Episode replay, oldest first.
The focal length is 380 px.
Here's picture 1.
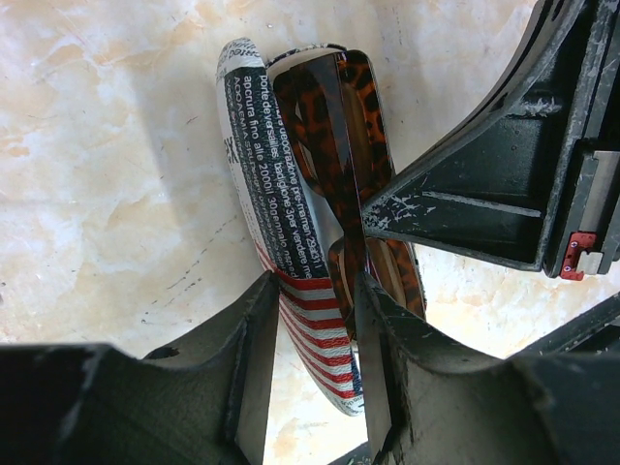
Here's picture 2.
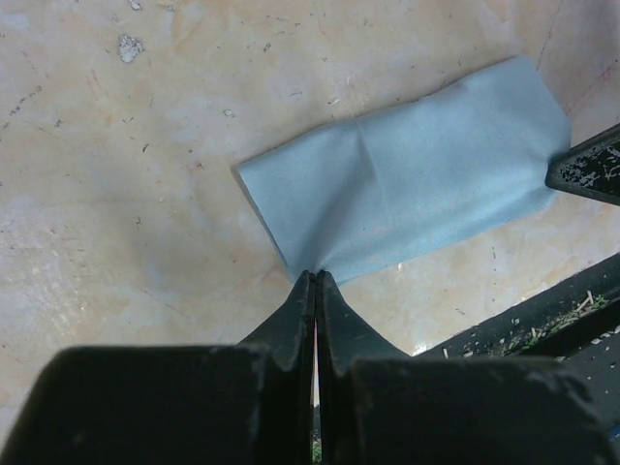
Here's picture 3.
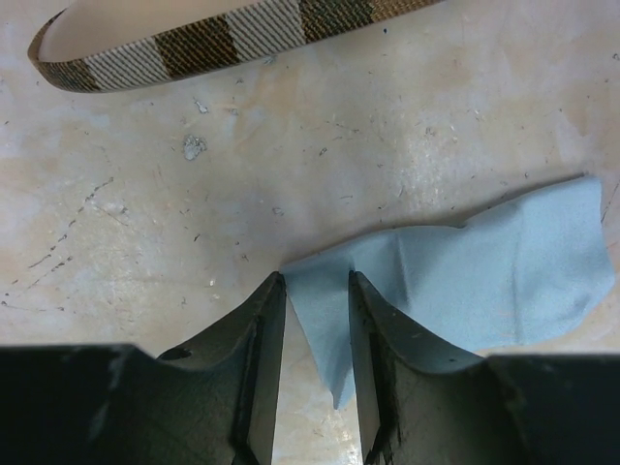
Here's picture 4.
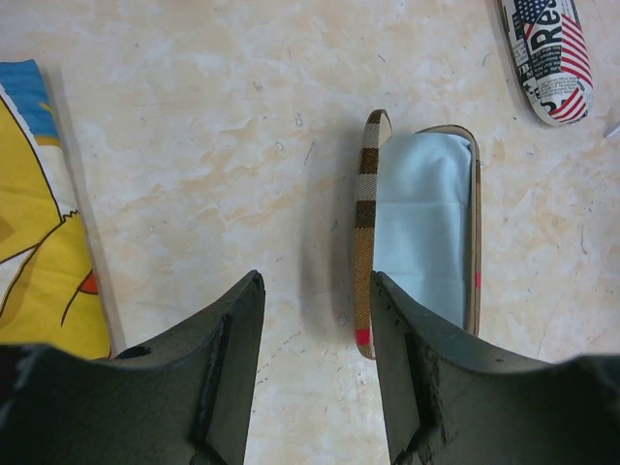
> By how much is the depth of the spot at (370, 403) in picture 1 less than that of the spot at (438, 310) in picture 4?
5.7 in
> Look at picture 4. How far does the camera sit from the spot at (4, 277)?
about 7.7 in
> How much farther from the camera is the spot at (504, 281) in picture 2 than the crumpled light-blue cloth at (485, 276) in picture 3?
1.3 in
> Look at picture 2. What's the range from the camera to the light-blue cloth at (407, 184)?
about 5.9 in
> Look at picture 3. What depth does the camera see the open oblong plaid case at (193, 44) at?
about 3.3 in
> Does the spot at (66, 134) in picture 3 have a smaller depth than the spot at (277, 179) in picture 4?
yes
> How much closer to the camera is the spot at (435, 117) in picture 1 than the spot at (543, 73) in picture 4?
2.9 in
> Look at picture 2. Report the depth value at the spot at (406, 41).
about 6.1 in
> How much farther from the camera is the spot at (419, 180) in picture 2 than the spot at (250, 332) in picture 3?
2.5 in
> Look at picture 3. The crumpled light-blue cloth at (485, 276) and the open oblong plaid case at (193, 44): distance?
about 5.3 in
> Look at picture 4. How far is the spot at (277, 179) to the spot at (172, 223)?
about 3.0 in
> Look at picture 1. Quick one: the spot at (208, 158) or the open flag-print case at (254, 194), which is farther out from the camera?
the spot at (208, 158)
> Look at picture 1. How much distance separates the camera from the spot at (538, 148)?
about 5.5 in
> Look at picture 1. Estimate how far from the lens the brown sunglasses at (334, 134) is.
about 6.2 in
